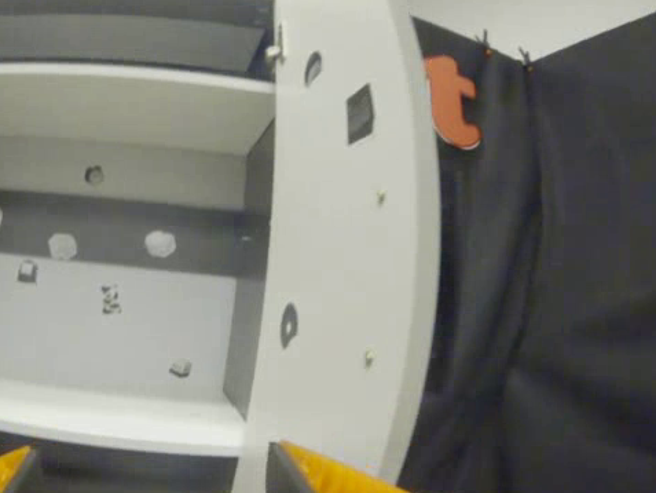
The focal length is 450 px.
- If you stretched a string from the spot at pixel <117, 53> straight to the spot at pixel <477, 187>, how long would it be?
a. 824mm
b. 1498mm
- a
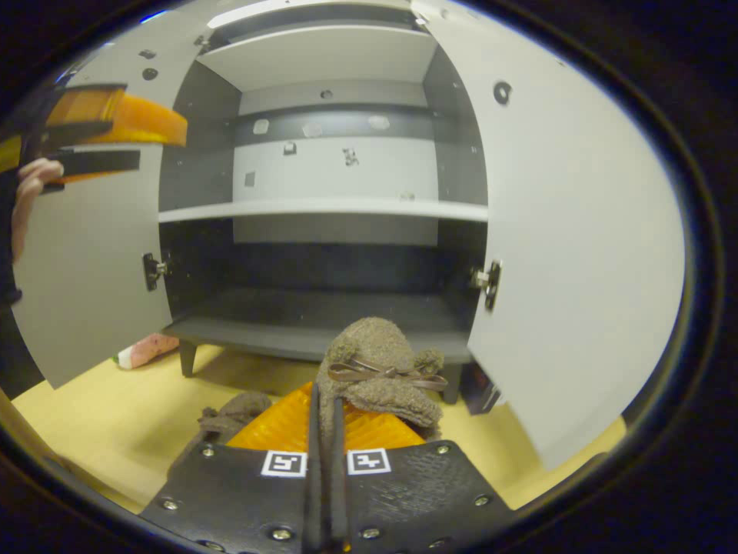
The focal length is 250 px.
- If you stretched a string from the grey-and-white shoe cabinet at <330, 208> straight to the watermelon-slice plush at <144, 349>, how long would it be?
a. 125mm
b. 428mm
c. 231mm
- b
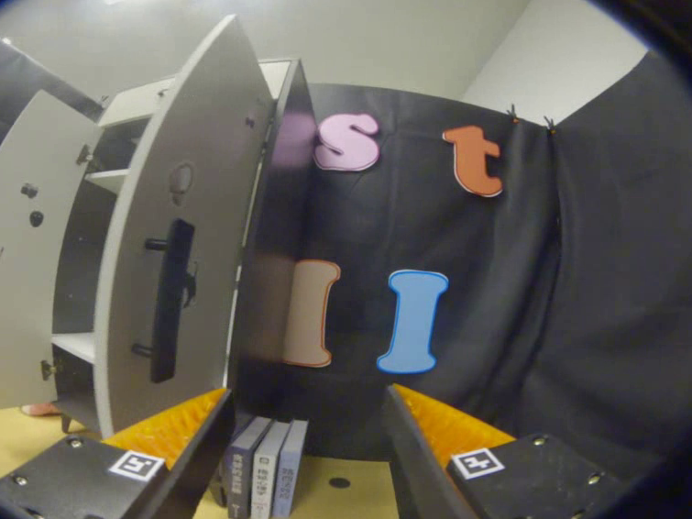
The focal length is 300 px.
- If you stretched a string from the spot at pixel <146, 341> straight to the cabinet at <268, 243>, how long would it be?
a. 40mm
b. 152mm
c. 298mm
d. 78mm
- c
